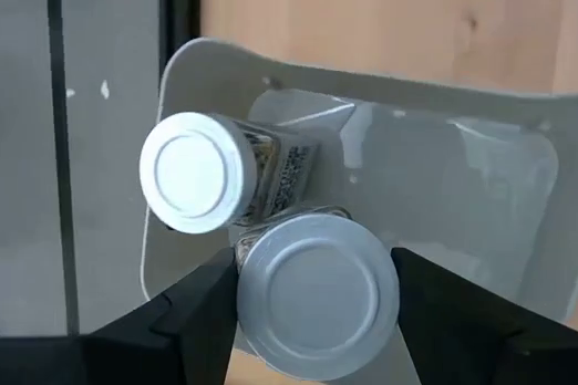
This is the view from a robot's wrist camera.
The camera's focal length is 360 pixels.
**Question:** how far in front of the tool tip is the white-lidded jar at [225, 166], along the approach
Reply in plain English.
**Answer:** For the fingertips to be even with the white-lidded jar at [225, 166], the arm must advance 22 mm.

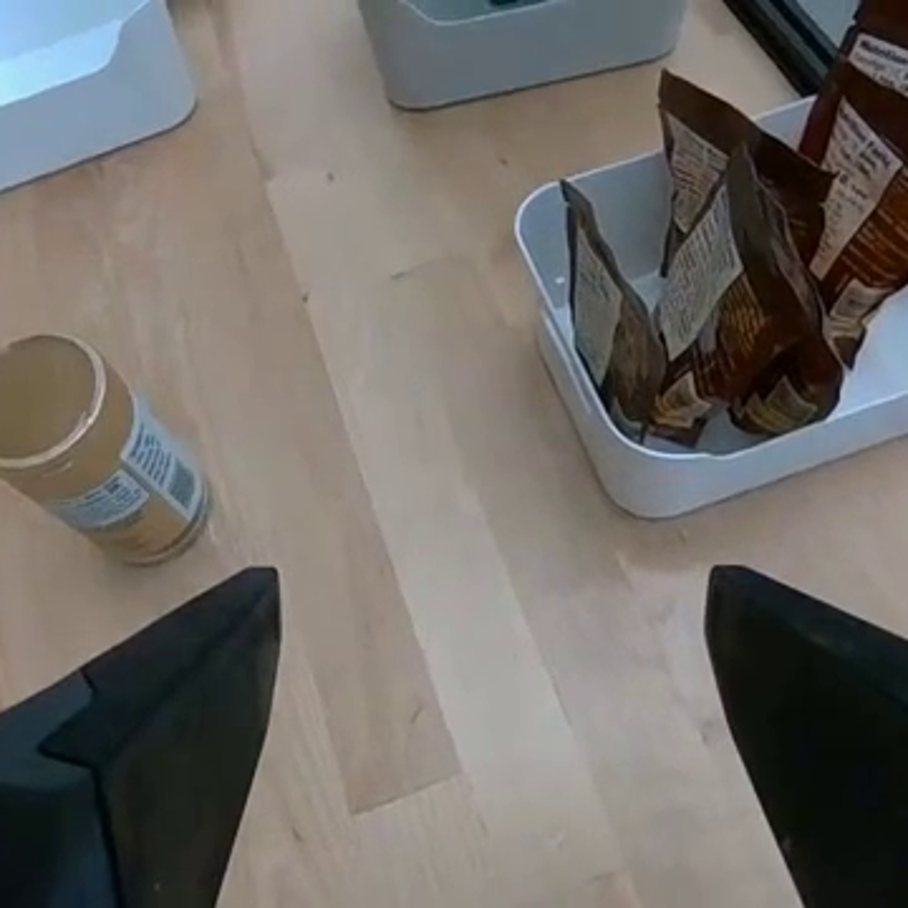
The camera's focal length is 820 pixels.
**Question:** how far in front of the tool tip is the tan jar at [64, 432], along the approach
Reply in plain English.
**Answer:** For the fingertips to be even with the tan jar at [64, 432], the arm must advance 187 mm.

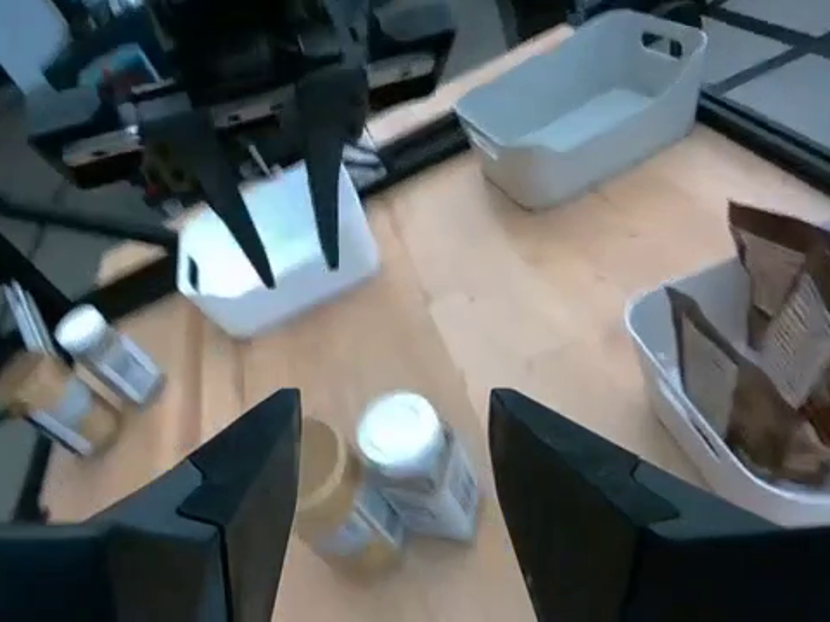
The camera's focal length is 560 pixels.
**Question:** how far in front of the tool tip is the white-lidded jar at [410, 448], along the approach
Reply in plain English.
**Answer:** For the fingertips to be even with the white-lidded jar at [410, 448], the arm must advance 150 mm.

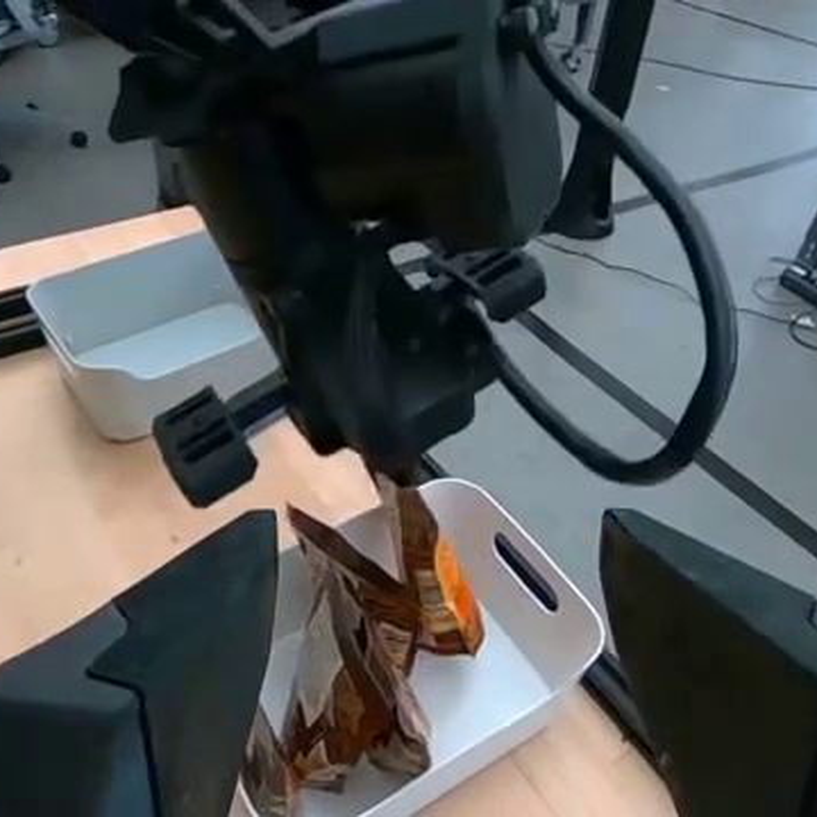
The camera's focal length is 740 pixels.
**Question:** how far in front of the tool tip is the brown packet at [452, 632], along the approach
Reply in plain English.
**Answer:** For the fingertips to be even with the brown packet at [452, 632], the arm must advance 216 mm.

